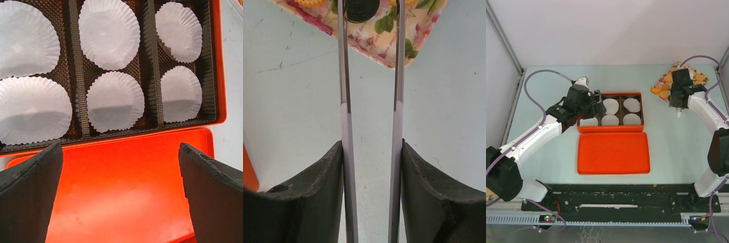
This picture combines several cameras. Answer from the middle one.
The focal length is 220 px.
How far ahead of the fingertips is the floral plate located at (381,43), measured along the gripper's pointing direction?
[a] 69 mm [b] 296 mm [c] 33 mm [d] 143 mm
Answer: d
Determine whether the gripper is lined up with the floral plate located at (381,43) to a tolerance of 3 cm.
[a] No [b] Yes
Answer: b
